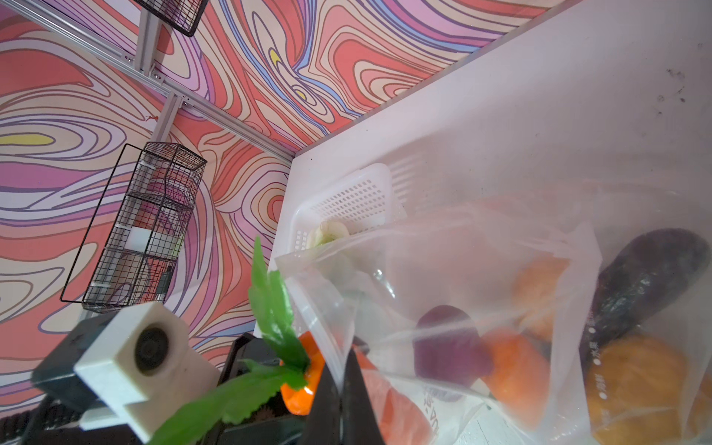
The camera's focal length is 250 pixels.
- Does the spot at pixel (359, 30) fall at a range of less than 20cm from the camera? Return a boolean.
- False
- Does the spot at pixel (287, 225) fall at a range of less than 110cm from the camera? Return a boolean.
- True
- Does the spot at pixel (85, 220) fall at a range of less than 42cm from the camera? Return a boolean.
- False
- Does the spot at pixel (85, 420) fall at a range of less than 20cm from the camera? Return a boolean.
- True
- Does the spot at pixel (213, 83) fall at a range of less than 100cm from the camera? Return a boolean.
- True
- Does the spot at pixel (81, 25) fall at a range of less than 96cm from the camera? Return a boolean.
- True
